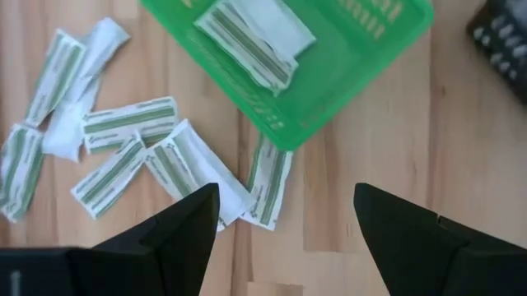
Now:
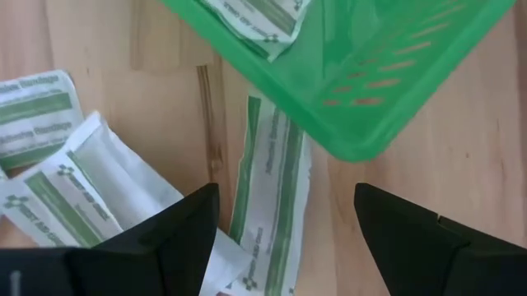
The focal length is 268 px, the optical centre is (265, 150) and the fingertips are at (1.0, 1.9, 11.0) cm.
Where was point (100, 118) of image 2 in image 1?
[187, 122]
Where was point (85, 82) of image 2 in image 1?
[181, 102]
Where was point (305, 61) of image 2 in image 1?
[295, 97]
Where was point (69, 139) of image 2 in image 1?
[173, 131]
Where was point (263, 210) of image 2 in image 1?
[264, 176]
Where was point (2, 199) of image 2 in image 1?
[145, 156]
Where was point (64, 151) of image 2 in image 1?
[170, 136]
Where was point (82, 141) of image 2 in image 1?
[179, 132]
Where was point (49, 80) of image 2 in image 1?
[165, 101]
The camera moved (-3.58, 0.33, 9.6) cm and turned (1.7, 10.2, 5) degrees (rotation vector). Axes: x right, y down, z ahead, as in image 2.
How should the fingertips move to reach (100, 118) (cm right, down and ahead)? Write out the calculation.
Match in image 1: (187, 122)
Lens distortion: small
With the camera's turn undone = (187, 122) rotated by (-1.7, -10.2, -5) degrees = (130, 138)
Disparity in x = 130 - 100 = 30 px
Pixels from centre = 130 - 265 = -135 px
Depth = (focal length * move right - pixels from centre * move ahead) / disparity = (268 * (-3.58) - (-135) * 9.6) / 30 = (-959.44 - (-1296)) / 30 = 336.56 / 30 = 11.2 cm
Right of the camera = (x - centre x) * depth / focal length = (100 - 265) * 11.2 / 268 = -6.9 cm
Down from the camera = (y - centre y) * depth / focal length = (118 - 150) * 11.2 / 268 = -1.3 cm
From the fingertips = (right, down, depth) - fingertips = (-6.9, -1.3, 11.2) - (1.0, 1.9, 11.0) = (-7.9, -3.2, 0.2) cm
If I closed now, would that point be between the fingertips? no
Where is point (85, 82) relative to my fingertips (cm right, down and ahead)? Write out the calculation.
Match in image 1: (181, 102)
Lens distortion: small
With the camera's turn undone = (181, 102) rotated by (-1.7, -10.2, -5) degrees = (122, 117)
Disparity in x = 122 - 85 = 37 px
Pixels from centre = 122 - 265 = -143 px
Depth = (focal length * move right - pixels from centre * move ahead) / disparity = (268 * (-3.58) - (-143) * 9.6) / 37 = (-959.44 - (-1372.8)) / 37 = 413.36 / 37 = 11.2 cm
Right of the camera: about -7.7 cm
Down from the camera: about -2.9 cm
From the fingertips = (right, down, depth) - fingertips = (-7.7, -2.9, 11.2) - (1.0, 1.9, 11.0) = (-8.7, -4.8, 0.2) cm
If I closed now, would that point be between the fingertips? no
